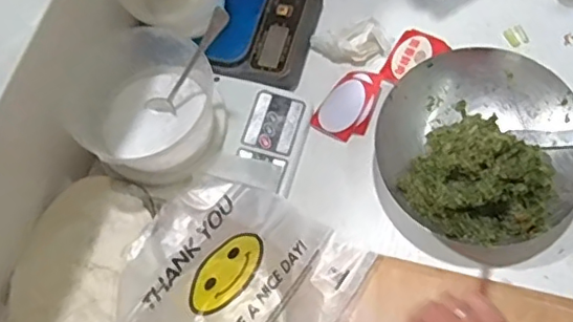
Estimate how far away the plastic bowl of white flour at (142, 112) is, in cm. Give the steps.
Endpoints: (63, 113), (225, 113)
Physical size: about 16.7 cm
Size in the image = 225 - 63 = 162 px
Focal length: about 600 px
Distance from the camera = focal length * physical size / size in the image = 600 * 16.7 / 162 = 61.9 cm
